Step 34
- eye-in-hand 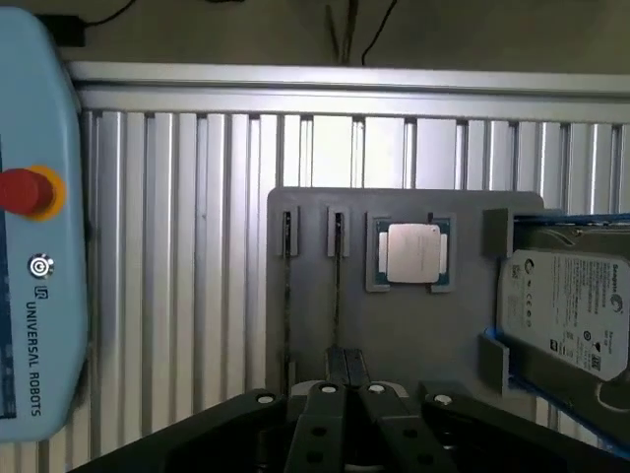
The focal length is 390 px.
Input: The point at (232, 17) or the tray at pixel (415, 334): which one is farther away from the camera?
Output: The point at (232, 17) sits farther back.
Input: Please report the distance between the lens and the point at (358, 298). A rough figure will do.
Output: It's about 290 mm away.
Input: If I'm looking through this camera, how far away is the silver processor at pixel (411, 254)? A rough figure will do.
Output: Looks like 276 mm.
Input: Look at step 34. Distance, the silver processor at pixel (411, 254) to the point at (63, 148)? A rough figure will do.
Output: The distance is about 248 mm.
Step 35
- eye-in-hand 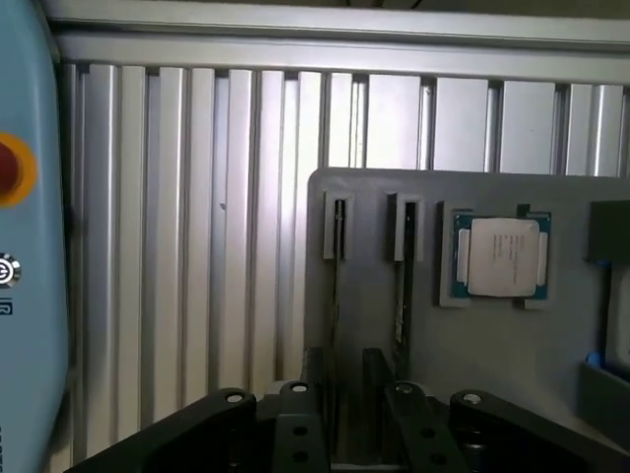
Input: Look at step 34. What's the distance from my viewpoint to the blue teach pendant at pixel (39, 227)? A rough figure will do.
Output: Roughly 259 mm.
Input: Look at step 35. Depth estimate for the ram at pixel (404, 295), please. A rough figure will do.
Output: Around 218 mm.
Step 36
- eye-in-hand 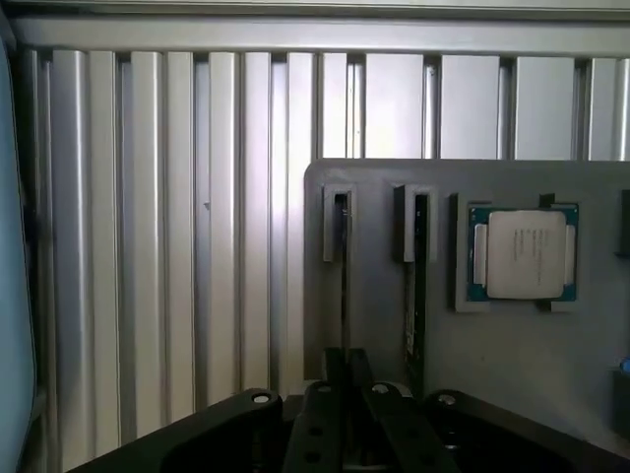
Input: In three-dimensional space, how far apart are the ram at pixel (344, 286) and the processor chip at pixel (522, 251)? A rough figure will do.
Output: Roughly 86 mm in a straight line.
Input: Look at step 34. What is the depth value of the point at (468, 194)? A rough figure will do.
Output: Depth: 289 mm.
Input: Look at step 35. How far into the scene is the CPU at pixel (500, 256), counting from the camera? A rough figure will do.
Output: The depth is 207 mm.
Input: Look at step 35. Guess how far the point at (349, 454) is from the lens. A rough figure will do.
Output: It's about 222 mm away.
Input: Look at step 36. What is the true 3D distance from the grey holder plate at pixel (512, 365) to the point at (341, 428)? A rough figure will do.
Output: Around 148 mm.
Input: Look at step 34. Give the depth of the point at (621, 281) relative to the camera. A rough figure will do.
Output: That's 174 mm.
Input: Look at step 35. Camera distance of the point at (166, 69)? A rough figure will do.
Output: Its depth is about 224 mm.
